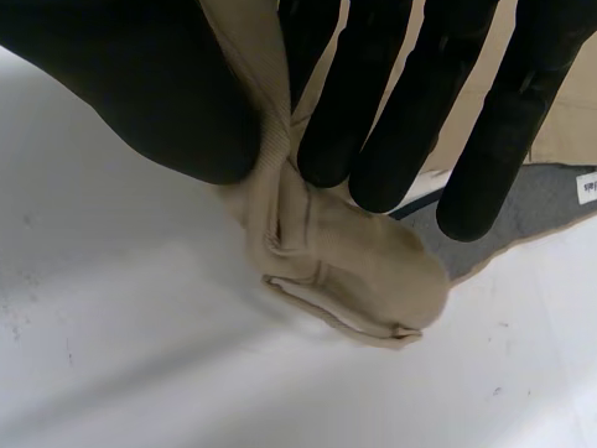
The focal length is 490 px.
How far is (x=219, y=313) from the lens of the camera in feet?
0.61

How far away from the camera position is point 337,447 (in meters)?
0.20

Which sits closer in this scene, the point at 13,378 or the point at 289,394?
the point at 13,378

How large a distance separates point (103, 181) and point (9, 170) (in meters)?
0.03

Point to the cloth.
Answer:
[344, 267]

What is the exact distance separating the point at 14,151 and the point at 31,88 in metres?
0.02

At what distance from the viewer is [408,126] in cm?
12.7

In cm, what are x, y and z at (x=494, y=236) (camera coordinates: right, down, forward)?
(10.4, 0.7, 25.4)

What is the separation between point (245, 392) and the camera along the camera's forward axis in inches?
7.37

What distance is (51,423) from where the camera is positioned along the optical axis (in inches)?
6.26

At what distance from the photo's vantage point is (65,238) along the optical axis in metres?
0.17

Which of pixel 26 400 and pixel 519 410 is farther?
pixel 519 410

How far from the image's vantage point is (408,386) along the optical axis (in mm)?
221

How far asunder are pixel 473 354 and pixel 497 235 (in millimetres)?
63

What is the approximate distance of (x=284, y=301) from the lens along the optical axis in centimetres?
19.2

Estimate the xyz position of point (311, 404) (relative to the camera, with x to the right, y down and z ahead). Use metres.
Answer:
(0.005, 0.074, 0.199)

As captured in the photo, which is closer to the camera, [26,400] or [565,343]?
[26,400]

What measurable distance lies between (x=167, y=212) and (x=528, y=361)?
0.20 metres
